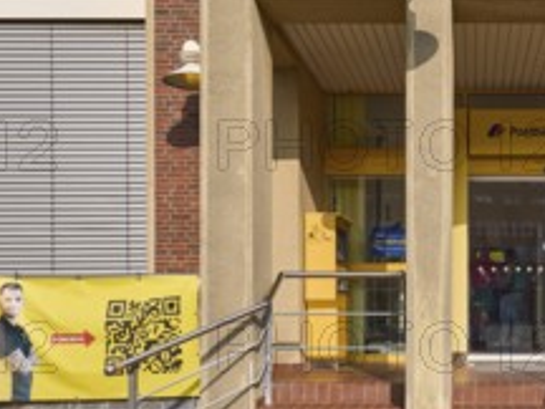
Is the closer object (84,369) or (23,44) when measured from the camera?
(84,369)

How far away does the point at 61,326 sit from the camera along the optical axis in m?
6.53

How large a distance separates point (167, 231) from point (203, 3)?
236cm

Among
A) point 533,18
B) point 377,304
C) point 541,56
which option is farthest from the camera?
point 377,304

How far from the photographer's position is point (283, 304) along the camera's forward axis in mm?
7412

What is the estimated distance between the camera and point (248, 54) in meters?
5.88

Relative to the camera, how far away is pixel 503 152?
25.6 ft

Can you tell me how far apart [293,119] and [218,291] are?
2470mm

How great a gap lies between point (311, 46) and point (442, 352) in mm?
3305

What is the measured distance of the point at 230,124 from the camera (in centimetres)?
587

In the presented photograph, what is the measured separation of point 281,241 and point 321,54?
1.94 m

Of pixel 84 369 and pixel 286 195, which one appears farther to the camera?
pixel 286 195

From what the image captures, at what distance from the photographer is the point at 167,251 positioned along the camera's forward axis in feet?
24.3

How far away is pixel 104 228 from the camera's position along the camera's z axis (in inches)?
306

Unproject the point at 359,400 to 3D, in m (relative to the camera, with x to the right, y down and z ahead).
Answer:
(0.70, 1.54, 5.73)

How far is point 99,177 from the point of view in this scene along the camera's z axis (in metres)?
7.79

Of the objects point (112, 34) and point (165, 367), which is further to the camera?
point (112, 34)

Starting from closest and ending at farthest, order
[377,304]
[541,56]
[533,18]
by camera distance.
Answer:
[533,18] < [541,56] < [377,304]

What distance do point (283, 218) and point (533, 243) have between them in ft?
9.03

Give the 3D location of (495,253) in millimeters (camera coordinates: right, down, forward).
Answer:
(2487, 553, 7810)

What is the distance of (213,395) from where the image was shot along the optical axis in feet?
19.1

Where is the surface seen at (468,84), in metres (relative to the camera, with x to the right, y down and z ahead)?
(2.17, -1.34, 7.85)

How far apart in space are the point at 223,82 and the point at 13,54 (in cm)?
292
